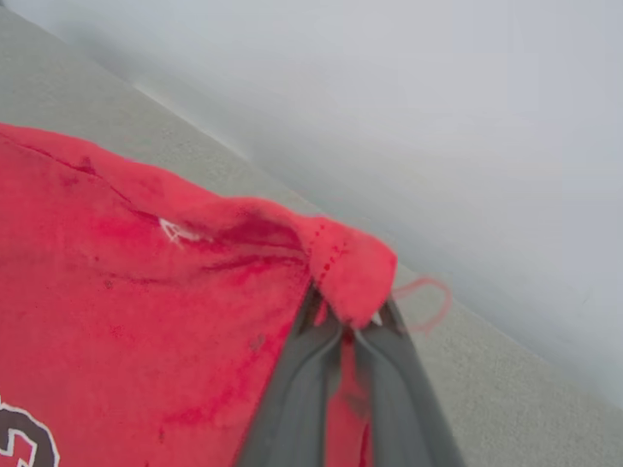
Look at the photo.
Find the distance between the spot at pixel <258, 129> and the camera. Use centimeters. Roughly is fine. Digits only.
62
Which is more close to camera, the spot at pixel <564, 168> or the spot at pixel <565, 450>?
spot at pixel <565, 450>
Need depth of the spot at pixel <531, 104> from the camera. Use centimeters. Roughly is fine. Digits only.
38
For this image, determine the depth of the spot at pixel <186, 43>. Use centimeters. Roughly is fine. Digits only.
61
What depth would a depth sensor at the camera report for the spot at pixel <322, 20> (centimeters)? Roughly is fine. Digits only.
46
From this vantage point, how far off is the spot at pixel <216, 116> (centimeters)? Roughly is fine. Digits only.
67
